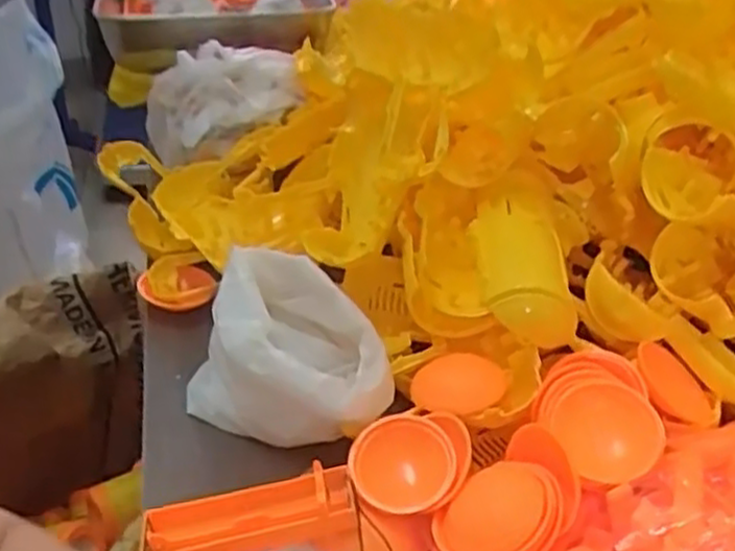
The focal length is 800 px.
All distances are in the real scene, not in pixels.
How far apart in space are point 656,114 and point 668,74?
0.112 feet

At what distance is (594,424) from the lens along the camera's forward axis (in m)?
0.414

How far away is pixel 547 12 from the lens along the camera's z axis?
54.2 centimetres

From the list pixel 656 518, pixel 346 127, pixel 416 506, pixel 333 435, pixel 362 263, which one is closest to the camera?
pixel 656 518

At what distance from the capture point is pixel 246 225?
55.8 cm

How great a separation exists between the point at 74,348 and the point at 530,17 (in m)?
0.529

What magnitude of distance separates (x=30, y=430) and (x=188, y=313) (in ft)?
1.076

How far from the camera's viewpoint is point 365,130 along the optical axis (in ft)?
1.875

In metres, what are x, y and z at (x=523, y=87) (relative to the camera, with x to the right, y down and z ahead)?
(0.100, -0.121, 0.514)

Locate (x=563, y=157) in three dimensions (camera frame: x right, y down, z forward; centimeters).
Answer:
(12.7, -7.7, 52.2)

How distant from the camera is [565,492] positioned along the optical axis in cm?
39.1

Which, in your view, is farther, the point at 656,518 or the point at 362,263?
the point at 362,263

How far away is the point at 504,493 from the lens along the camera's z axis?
401 mm

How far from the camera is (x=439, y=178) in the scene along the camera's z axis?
1.664 feet

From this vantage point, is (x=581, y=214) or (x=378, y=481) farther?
(x=581, y=214)

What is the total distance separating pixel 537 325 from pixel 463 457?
8.8cm

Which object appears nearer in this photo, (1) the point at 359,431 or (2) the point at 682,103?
(1) the point at 359,431

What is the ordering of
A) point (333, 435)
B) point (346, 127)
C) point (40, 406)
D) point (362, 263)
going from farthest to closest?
point (40, 406)
point (346, 127)
point (362, 263)
point (333, 435)

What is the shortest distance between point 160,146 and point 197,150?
0.243ft

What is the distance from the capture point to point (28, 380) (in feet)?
2.489

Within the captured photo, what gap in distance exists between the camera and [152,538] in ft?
1.334

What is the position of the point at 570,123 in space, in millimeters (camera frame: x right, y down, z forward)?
(124, -93, 489)

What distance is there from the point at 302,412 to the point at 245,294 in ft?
0.278
